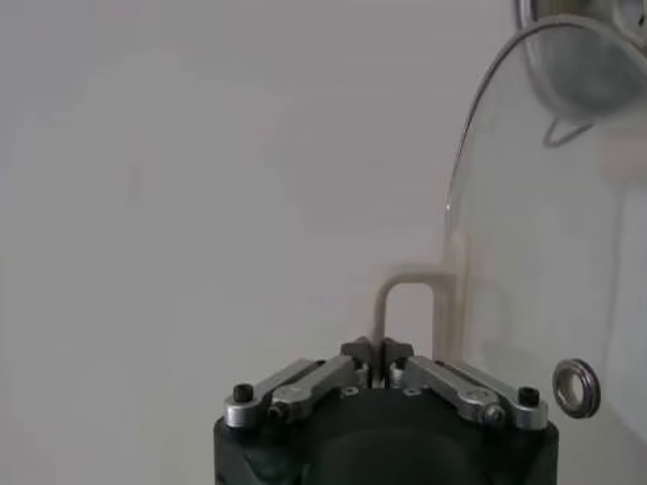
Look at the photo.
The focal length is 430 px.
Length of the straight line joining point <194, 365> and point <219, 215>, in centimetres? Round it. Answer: 21 centimetres.
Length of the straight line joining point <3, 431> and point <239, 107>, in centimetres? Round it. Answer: 54 centimetres.
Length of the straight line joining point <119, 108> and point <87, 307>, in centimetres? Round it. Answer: 26 centimetres.
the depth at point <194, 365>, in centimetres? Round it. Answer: 59 centimetres.
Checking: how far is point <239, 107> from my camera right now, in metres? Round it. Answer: 0.54 metres.
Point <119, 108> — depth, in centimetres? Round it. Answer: 55 centimetres.
